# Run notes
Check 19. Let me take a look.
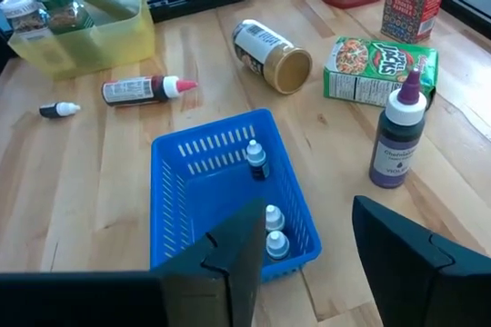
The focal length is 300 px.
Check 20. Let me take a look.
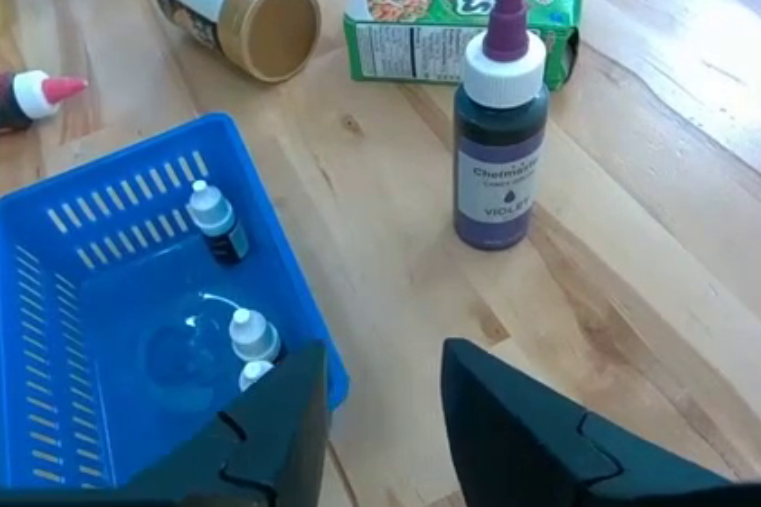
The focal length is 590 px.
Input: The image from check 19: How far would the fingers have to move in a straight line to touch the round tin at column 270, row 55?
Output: About 28.2 cm straight-line.
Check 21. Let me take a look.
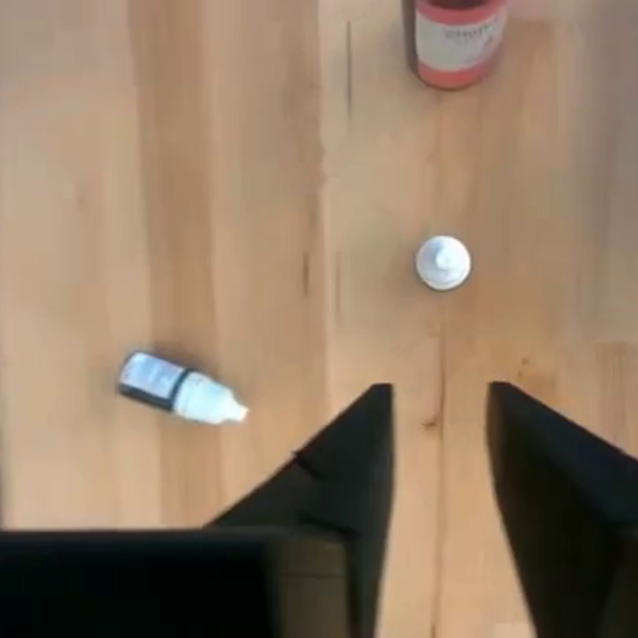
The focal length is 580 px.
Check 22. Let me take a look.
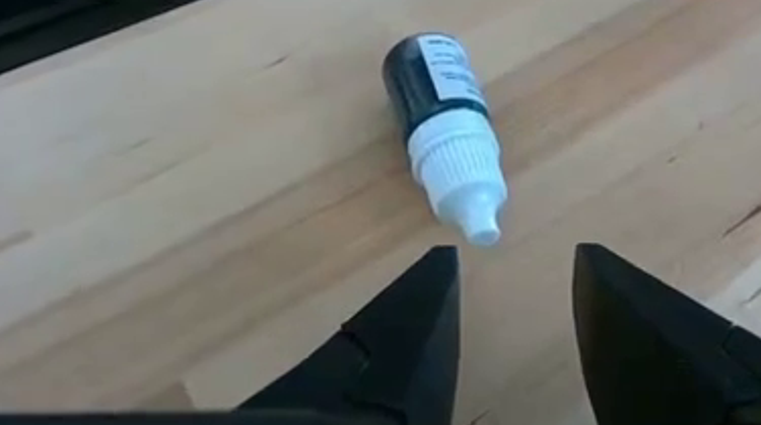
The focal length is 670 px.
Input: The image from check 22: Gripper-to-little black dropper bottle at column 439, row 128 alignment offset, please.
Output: Adjust 1.6 cm left and 1.9 cm up.
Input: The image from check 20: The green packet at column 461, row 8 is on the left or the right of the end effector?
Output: Right, judging by the image.
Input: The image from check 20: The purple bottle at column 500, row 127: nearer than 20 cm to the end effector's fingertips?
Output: Yep
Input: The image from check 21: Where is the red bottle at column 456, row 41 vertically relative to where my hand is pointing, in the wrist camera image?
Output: Nudge it 7.3 cm up.
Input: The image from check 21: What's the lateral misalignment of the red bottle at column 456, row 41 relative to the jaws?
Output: Should be 0.7 cm right.
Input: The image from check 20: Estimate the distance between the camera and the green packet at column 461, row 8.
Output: The camera is 30.9 cm from the green packet at column 461, row 8.
